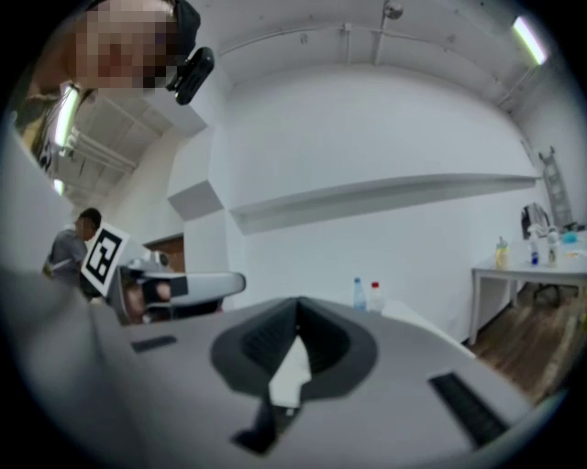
Depth estimate for point 400,146, please.
[a] 39.4 centimeters [b] 67.7 centimeters
Answer: b
am i right that point 375,171 is further from camera than point 277,266
[a] No [b] Yes
Answer: a
Depth of point 251,196 from the viewer?
[a] 195.1 centimeters [b] 123.9 centimeters [c] 78.7 centimeters
Answer: c
Say which is more distant from the camera: point 387,308 or point 209,199.
[a] point 387,308 [b] point 209,199
Answer: b
